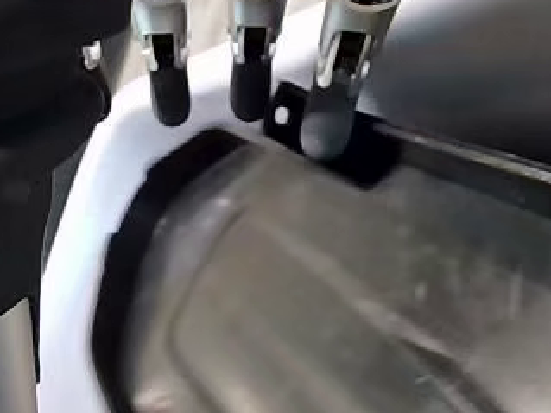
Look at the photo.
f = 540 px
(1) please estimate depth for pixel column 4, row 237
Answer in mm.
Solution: Roughly 62 mm
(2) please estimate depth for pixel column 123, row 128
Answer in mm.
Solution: Roughly 251 mm
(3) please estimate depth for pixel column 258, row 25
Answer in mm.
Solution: Roughly 141 mm
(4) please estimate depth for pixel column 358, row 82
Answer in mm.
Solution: Roughly 134 mm
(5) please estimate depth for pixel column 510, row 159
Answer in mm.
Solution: Roughly 143 mm
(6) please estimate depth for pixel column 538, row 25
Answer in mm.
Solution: Roughly 130 mm
